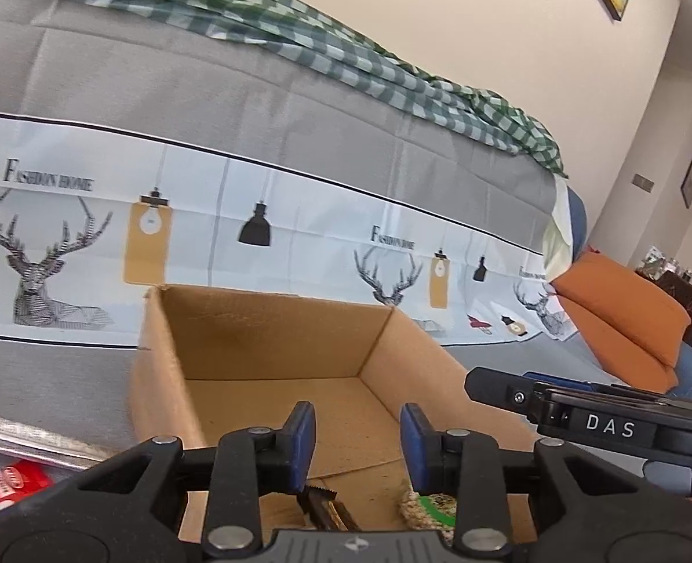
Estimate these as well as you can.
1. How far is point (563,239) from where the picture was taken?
Maybe 1.278 meters.
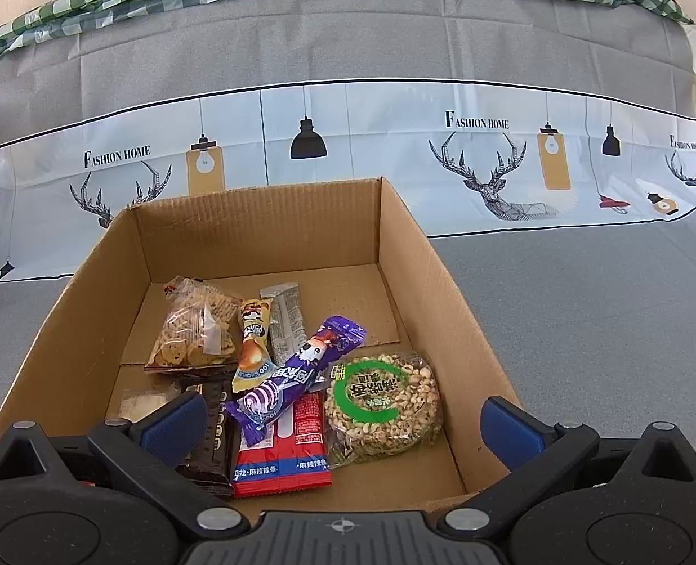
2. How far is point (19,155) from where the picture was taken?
Maybe 0.563 meters.
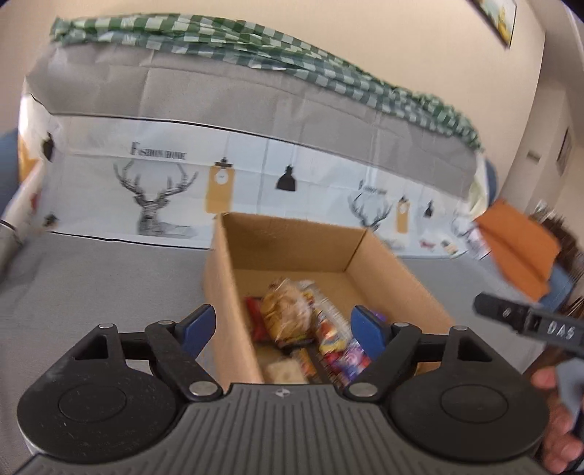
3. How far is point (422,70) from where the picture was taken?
Maybe 0.820 meters.
